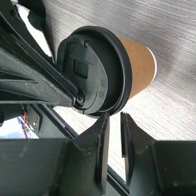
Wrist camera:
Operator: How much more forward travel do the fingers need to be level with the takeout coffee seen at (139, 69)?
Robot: Approximately 3.7 cm.
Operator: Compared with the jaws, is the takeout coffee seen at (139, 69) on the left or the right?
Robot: Right.
